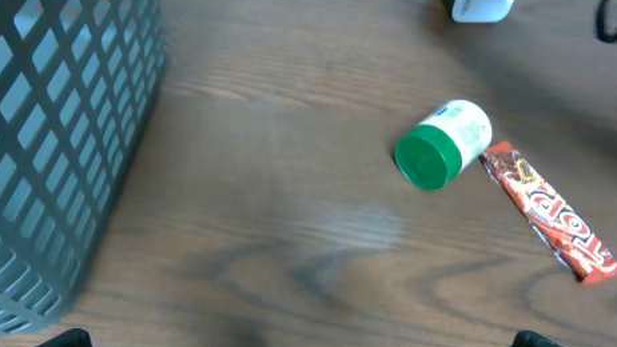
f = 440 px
(1) what is distance of the spot at pixel x=616, y=159 to the camera
Give it in centimetres. Number only.
Solution: 53.0
(2) From this vantage point, how far off is the spot at pixel x=558, y=318, in centimetres? Number only.
Solution: 40.8
(3) Need depth of the spot at pixel x=521, y=272 from the camera. Give it in centimetres. Number only.
Solution: 43.0
(4) Compute the depth of the spot at pixel x=586, y=254 in camera coordinates. Give it in centimetres. Number only.
Solution: 42.8
